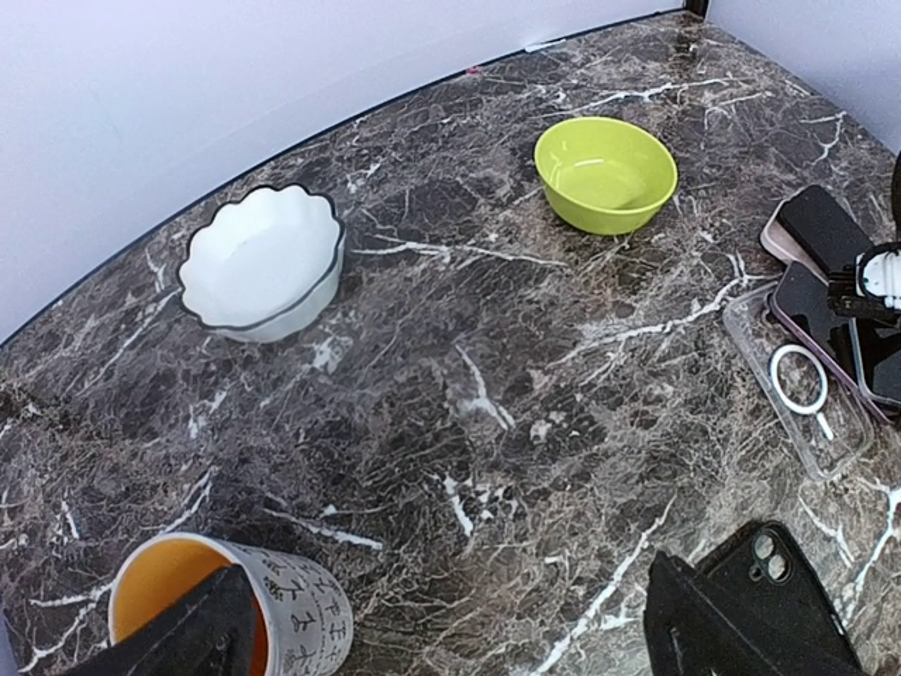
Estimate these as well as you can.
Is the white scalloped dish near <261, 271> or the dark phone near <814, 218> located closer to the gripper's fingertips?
The white scalloped dish.
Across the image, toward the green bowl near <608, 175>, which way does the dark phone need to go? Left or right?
Left.
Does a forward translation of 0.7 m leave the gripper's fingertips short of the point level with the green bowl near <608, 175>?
Nope.
